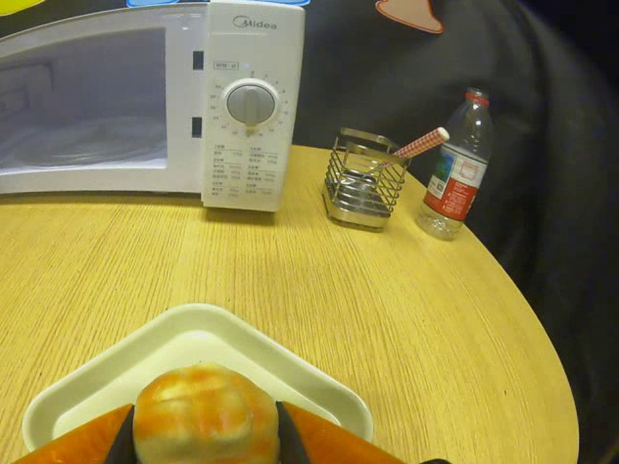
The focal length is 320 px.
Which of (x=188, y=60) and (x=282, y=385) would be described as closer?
(x=282, y=385)

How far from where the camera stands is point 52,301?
0.586ft

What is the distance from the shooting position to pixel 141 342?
0.158 metres

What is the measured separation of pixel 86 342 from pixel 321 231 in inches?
9.72

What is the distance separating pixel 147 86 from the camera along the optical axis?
259 mm

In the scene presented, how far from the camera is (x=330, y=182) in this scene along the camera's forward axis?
1.241 feet

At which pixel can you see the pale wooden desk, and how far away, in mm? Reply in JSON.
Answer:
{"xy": [121, 263], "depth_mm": 233}

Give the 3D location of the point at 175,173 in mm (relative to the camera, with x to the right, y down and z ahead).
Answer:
(-127, -70, 293)

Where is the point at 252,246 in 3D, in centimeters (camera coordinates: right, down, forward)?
(-5.2, 1.5, 28.8)

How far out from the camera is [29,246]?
8.76 inches

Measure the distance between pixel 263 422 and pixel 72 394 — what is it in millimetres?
115

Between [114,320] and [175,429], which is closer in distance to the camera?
[175,429]

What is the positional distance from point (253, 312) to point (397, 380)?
11.5cm

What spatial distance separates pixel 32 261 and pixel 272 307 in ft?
0.726

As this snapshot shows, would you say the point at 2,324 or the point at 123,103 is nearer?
the point at 2,324

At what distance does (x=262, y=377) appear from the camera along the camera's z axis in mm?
166

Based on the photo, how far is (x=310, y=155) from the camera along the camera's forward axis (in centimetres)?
53.2

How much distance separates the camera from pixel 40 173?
0.267m
